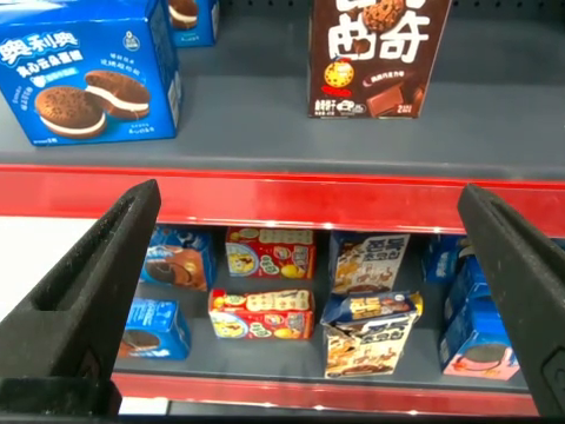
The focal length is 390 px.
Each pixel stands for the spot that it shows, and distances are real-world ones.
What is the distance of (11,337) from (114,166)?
9.23 inches

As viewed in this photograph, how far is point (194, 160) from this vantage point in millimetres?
282

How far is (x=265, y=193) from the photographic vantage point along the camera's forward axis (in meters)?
0.287

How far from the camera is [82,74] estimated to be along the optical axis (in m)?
0.258

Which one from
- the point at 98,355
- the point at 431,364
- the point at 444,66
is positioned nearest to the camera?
the point at 98,355

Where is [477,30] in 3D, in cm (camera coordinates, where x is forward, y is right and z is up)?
(42.9, 22.0, 20.6)

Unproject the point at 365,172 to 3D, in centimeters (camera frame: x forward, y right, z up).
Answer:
(27.9, 6.1, 2.9)

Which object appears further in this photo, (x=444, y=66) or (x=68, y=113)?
(x=444, y=66)

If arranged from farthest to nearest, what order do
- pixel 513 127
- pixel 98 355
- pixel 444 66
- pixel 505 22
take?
pixel 505 22 > pixel 444 66 > pixel 513 127 > pixel 98 355

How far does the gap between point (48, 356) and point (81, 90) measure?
0.249 metres

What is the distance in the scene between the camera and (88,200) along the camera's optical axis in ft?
0.963

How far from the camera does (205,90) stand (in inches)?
13.83

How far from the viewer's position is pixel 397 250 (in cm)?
60.4

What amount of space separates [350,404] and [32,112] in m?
0.571

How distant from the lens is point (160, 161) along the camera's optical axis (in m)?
0.282

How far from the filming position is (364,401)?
58.1 cm

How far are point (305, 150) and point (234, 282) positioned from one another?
1.465ft

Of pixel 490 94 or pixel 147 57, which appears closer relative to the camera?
pixel 147 57

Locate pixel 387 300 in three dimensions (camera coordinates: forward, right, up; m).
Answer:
(0.500, 0.139, -0.117)

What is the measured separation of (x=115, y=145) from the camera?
0.293m

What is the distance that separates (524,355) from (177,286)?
0.648 metres

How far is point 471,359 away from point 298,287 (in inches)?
11.34

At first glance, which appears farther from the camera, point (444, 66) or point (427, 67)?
point (444, 66)
